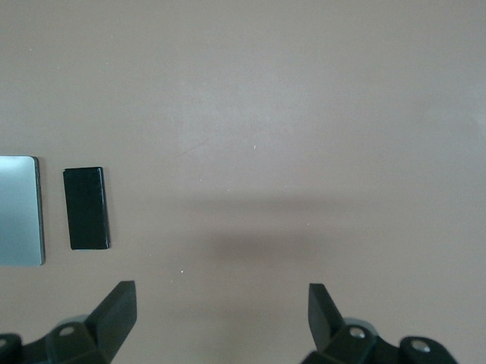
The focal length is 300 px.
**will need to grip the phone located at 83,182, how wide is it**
I'd put it at 0.076 meters.

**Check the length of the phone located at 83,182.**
I'd put the phone located at 83,182 at 0.156 meters.

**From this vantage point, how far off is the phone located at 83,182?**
I'd estimate 0.545 meters.

